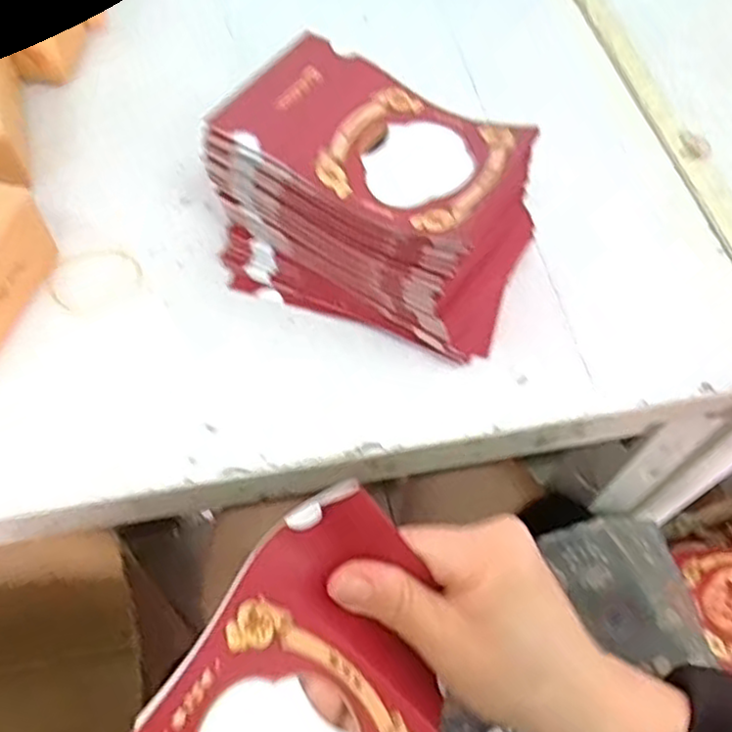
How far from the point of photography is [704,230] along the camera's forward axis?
447 millimetres

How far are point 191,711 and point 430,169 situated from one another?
0.276 meters

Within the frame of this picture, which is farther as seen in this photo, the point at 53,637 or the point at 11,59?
the point at 53,637

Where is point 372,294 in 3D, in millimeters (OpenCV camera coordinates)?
(3, -38, 380)

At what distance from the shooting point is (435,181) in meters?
0.367

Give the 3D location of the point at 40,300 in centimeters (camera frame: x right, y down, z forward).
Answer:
(-17.8, -3.6, 38.9)

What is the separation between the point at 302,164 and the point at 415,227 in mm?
67

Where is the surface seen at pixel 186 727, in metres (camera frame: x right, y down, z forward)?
(-0.052, 0.105, 0.206)

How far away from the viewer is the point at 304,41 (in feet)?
1.341

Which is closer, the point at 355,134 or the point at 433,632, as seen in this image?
the point at 433,632

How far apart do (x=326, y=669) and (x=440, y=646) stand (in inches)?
1.73

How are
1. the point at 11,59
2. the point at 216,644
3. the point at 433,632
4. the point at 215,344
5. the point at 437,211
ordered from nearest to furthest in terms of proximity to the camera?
the point at 216,644
the point at 433,632
the point at 437,211
the point at 215,344
the point at 11,59

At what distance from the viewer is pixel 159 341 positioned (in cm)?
38.5

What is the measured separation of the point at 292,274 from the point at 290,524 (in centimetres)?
17.9

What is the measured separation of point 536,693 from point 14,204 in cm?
32.9

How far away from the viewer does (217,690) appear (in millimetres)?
214

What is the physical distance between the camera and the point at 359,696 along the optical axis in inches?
9.73

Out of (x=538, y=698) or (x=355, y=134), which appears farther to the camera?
(x=355, y=134)

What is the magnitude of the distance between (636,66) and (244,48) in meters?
0.285

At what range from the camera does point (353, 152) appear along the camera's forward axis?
37.4cm

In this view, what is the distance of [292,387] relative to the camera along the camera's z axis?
375 mm

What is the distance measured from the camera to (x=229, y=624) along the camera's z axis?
0.746ft

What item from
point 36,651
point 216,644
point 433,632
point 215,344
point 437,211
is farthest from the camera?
point 36,651
